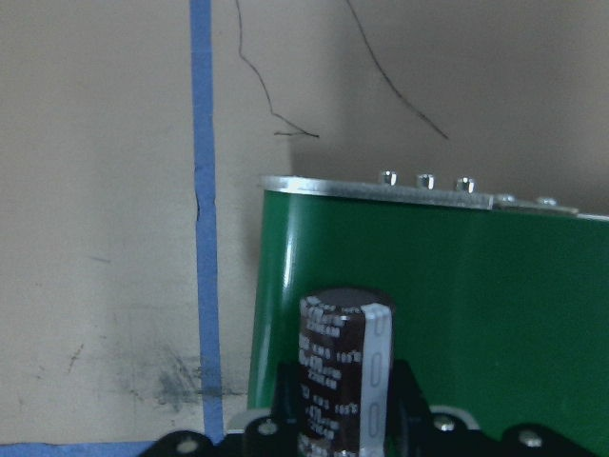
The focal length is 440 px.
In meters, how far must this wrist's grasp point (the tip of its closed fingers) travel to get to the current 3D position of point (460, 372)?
0.045

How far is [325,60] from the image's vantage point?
215 millimetres

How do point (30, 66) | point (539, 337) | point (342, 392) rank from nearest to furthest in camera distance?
point (342, 392) < point (539, 337) < point (30, 66)

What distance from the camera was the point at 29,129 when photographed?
214 millimetres

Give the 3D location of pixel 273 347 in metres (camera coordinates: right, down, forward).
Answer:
(-0.012, 0.042, 0.156)

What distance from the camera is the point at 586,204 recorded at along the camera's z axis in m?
0.228

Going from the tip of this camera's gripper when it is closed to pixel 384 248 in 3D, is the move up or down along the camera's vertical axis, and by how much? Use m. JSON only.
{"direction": "up", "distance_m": 0.051}

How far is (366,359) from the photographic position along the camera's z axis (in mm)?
133

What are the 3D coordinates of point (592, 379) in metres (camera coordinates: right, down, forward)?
(0.109, 0.058, 0.168)

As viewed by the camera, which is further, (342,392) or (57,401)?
(57,401)

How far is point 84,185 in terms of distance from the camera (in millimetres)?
218

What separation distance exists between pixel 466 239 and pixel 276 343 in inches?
3.05

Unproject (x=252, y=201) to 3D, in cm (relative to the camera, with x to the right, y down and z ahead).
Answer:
(-2.8, -1.3, 22.1)

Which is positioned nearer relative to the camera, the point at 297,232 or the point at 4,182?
the point at 297,232

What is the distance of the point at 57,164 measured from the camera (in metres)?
0.216

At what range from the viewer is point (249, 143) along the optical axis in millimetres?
218

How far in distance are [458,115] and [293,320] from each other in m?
0.137

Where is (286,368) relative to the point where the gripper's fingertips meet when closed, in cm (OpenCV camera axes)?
(-1.9, -0.9, -0.7)

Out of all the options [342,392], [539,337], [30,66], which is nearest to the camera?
[342,392]

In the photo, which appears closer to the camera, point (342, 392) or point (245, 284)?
point (342, 392)

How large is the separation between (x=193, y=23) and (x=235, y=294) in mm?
135

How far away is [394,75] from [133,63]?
0.417ft

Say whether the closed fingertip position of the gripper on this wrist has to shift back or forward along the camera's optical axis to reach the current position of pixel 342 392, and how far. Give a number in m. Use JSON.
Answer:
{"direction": "back", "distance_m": 0.028}

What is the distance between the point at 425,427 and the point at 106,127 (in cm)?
19.3

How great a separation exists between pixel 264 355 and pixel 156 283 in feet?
0.304

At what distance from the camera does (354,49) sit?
21.5cm

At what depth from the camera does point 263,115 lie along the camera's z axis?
21.7cm
